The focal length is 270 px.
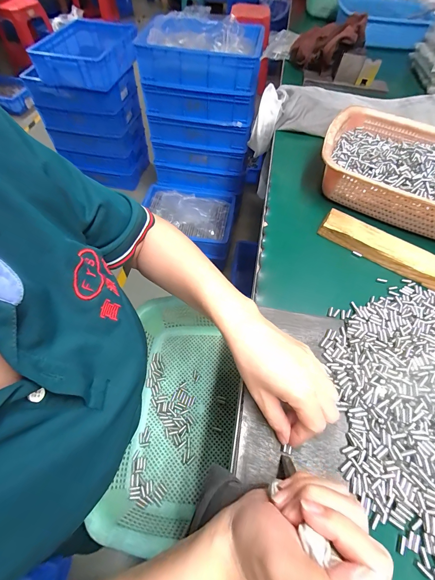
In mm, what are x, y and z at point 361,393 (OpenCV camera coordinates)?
(146, 104, 274)

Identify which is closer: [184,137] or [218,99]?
[218,99]

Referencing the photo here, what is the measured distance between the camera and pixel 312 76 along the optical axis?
668 millimetres

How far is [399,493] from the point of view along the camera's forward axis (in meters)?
0.24

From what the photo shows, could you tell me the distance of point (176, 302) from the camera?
42.6cm

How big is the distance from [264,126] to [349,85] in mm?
278

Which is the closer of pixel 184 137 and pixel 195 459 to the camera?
pixel 195 459

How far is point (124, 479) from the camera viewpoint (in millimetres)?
345

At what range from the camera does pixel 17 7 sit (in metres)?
1.58

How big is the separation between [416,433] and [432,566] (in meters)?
0.10

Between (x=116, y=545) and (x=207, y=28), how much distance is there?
1.27 metres

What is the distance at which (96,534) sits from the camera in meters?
0.28

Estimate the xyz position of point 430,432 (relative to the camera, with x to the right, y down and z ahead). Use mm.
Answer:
(200, 133, 255)

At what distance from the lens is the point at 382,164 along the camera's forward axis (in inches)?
16.44

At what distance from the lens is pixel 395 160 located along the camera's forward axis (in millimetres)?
418

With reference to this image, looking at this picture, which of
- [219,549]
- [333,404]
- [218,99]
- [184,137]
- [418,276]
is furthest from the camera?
[184,137]

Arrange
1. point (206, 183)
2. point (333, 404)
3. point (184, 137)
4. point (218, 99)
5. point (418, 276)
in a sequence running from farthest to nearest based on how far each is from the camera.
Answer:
point (206, 183)
point (184, 137)
point (218, 99)
point (418, 276)
point (333, 404)

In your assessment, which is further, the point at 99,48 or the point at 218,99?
the point at 99,48

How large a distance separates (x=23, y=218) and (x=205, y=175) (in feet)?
3.43

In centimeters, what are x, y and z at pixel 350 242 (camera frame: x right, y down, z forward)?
(18.9, -6.8, 38.6)

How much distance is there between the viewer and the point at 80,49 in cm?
110.2

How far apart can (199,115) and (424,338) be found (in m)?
0.96

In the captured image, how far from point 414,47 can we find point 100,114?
108.3 centimetres
